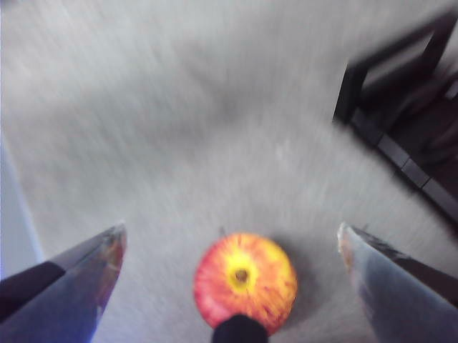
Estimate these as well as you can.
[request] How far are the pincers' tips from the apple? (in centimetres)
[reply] 8.5 cm
